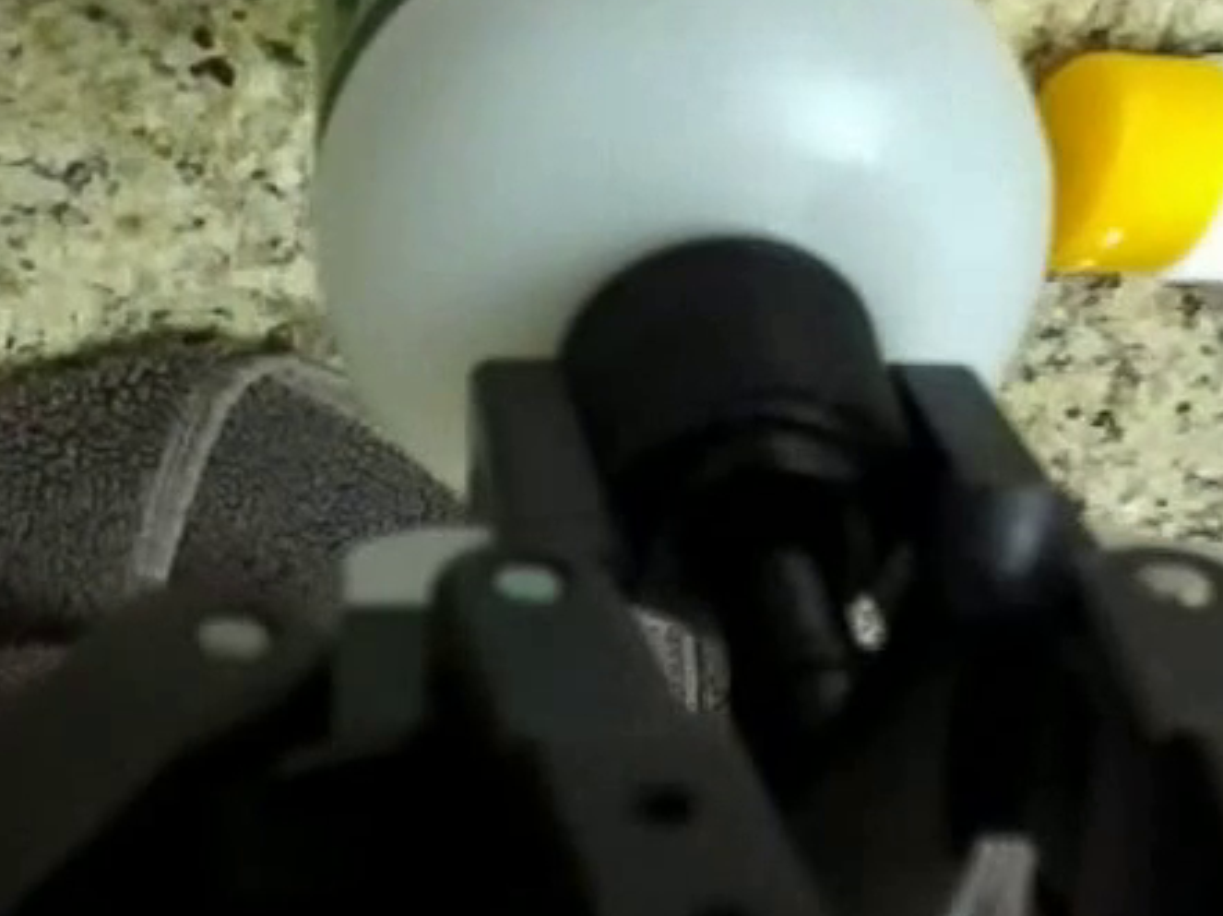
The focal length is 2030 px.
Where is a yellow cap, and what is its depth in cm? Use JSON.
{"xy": [1133, 114], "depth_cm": 35.4}
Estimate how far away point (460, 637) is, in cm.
12.1
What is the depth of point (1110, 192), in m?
0.358
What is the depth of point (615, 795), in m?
0.098
